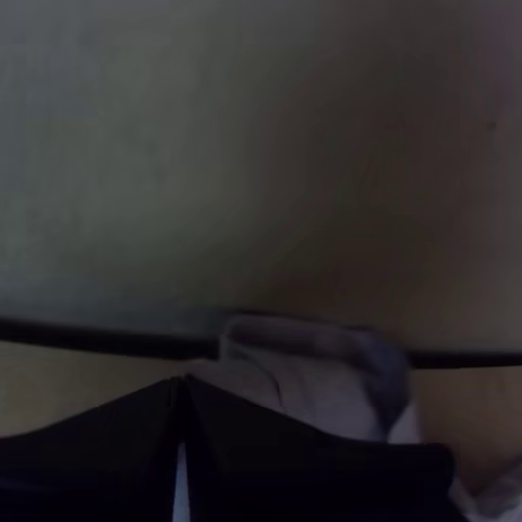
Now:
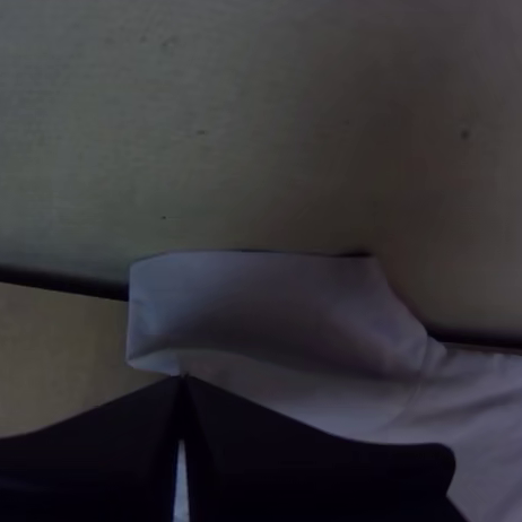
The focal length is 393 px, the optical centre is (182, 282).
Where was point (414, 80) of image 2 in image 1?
[422, 68]
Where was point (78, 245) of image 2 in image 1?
[33, 286]
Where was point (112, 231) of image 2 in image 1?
[68, 269]
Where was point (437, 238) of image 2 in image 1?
[449, 259]
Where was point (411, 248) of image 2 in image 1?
[419, 271]
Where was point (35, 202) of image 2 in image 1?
out of view
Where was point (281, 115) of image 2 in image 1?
[257, 120]
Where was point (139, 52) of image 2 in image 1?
[68, 51]
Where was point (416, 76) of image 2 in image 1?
[425, 62]
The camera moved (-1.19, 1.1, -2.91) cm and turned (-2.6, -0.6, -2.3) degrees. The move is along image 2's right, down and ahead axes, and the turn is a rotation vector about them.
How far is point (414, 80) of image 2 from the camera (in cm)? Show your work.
In image 1: (422, 68)
Lens distortion: too large to triangulate
Depth: about 10.8 cm
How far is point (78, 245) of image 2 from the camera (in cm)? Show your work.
In image 1: (33, 286)
Lens distortion: too large to triangulate
Depth: about 20.4 cm
